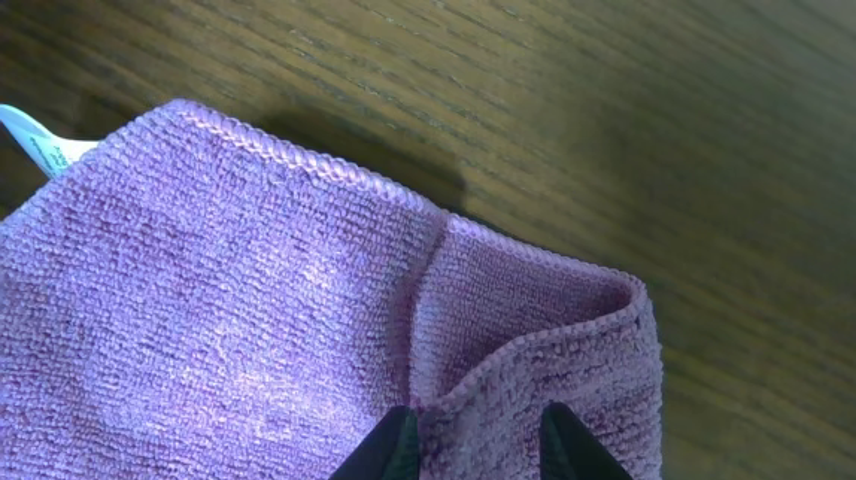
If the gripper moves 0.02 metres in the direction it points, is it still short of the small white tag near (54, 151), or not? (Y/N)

Y.

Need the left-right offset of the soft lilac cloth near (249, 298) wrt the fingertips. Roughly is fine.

0.05 metres left.

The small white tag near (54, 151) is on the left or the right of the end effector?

Left.

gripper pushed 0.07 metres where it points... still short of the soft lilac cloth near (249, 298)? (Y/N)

N.

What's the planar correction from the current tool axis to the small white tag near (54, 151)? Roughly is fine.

0.10 metres left, 0.05 metres up.

